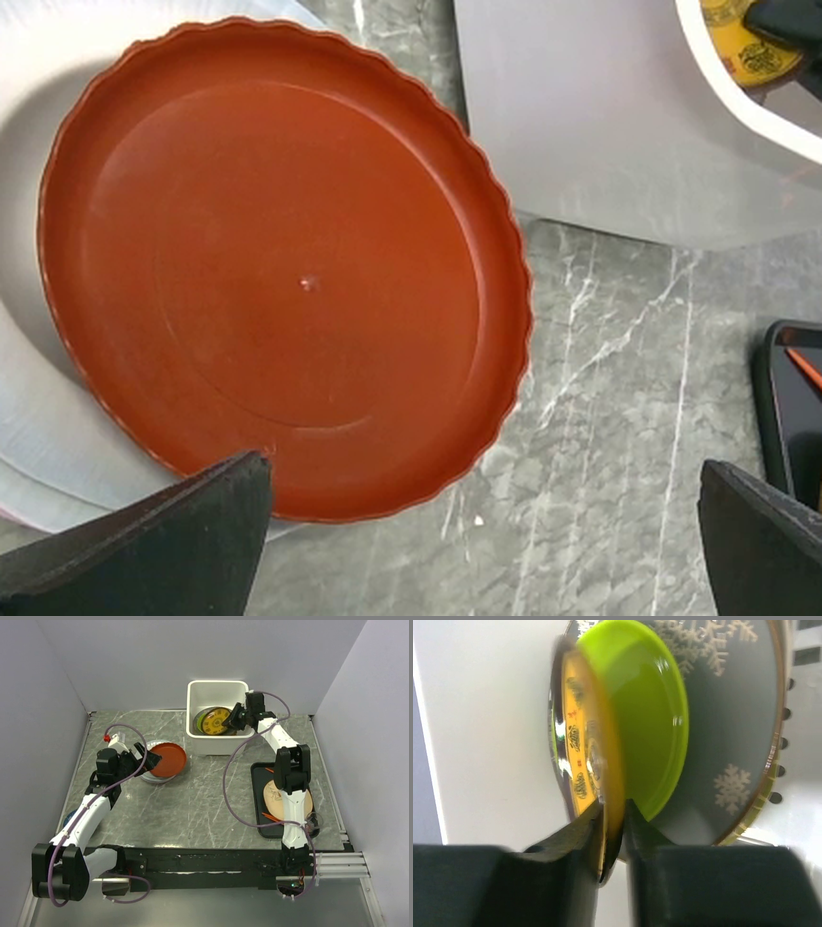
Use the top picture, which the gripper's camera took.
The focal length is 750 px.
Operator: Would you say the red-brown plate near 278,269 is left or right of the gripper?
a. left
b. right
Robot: a.
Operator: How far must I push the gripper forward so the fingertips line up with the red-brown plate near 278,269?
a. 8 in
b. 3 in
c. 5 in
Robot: c.
